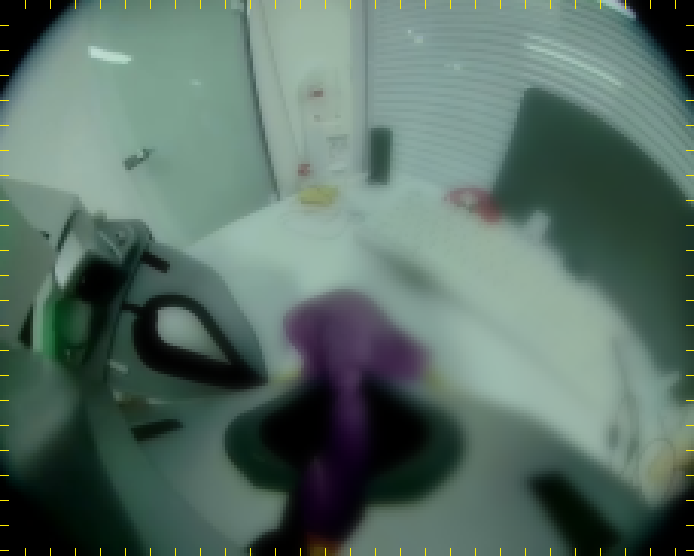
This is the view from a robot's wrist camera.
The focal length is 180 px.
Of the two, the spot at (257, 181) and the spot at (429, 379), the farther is the spot at (257, 181).
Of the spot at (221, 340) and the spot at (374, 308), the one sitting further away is the spot at (374, 308).
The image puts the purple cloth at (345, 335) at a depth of 109 millimeters.
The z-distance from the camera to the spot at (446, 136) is 298 millimeters.
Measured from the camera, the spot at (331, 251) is 212 millimeters away.
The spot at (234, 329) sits 94 millimeters from the camera.
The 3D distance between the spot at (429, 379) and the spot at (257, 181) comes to 1398 millimeters.
